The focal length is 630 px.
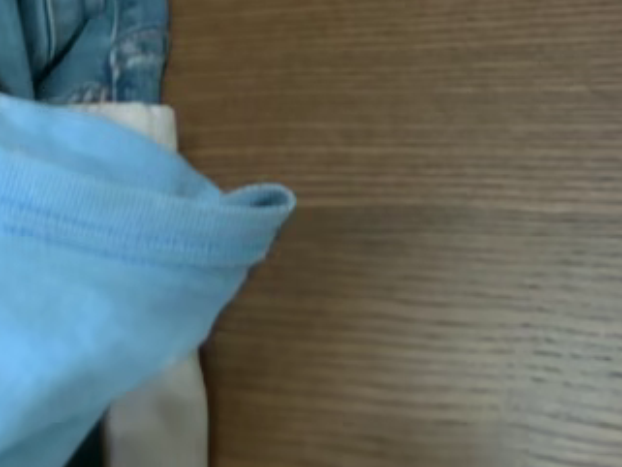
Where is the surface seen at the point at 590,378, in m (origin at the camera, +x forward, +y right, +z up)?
(0.202, 0.084, -0.045)

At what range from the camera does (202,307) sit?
0.598 ft

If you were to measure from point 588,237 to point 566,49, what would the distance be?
0.214 ft

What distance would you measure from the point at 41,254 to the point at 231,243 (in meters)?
0.055

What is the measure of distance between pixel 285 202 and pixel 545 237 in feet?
0.285

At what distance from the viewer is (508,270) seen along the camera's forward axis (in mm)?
213

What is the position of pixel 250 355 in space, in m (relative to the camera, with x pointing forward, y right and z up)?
(0.214, -0.021, -0.042)

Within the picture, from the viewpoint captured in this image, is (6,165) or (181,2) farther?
(181,2)

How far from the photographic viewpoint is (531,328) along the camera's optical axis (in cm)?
20.7

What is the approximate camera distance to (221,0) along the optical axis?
0.250m

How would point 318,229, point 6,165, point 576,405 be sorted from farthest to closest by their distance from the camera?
1. point 318,229
2. point 576,405
3. point 6,165

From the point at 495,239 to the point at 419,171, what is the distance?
0.034 meters

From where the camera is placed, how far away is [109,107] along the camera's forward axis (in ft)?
0.621

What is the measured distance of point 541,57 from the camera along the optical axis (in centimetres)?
23.0

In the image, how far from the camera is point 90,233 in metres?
0.173

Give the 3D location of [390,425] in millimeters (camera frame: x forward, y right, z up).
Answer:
(204, 25, -62)

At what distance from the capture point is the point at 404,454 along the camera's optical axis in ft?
0.660

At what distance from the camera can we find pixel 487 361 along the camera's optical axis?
206 mm

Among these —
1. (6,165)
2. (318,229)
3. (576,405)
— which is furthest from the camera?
(318,229)

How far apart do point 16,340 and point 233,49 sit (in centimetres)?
13.6

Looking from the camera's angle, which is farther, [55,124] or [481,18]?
[481,18]

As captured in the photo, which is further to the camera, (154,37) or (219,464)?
(154,37)

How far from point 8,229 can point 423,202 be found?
0.440ft
